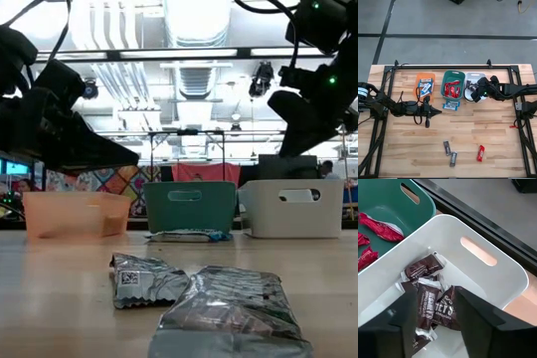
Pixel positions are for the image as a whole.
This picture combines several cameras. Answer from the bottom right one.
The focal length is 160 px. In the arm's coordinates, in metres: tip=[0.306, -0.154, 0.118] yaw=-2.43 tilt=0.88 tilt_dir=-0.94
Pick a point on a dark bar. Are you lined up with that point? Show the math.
Dark bar: at (426, 303)
Where the gripper would land if it went straight down: (426, 322)
Error right in the picture ≈ 0.001 m
Error up in the picture ≈ 0.024 m
Picture right, in the arm's axes = (cos(yaw), sin(yaw)) = (cos(-2.43), sin(-2.43)) = (-0.757, -0.653)
Picture up, in the arm's axes = (-sin(yaw), cos(yaw)) = (0.653, -0.757)
Move = error right × picture right + error up × picture up = 0.001 × (-0.757, -0.653) + 0.024 × (0.653, -0.757) = (0.015, -0.019) m
New position = tip + move = (0.306, -0.154) + (0.015, -0.019) = (0.321, -0.173) m
Distance to move = √(0.015² + (-0.019)²) = 0.024 m
Lined up (within 0.02 m)? 0.024 ≥ 0.02, so no
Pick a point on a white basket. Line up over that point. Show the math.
White basket: at (489, 253)
Where the gripper would land if it went straight down: (426, 322)
Error right in the picture ≈ 0.081 m
Error up in the picture ≈ 0.082 m
Picture right, in the arm's axes = (cos(yaw), sin(yaw)) = (cos(-2.43), sin(-2.43)) = (-0.757, -0.653)
Picture up, in the arm's axes = (-sin(yaw), cos(yaw)) = (0.653, -0.757)
Move = error right × picture right + error up × picture up = 0.081 × (-0.757, -0.653) + 0.082 × (0.653, -0.757) = (-0.008, -0.115) m
New position = tip + move = (0.306, -0.154) + (-0.008, -0.115) = (0.298, -0.269) m
Distance to move = √((-0.008)² + (-0.115)²) = 0.115 m
Lined up before moving (within 0.02 m)? 0.115 ≥ 0.02, so no
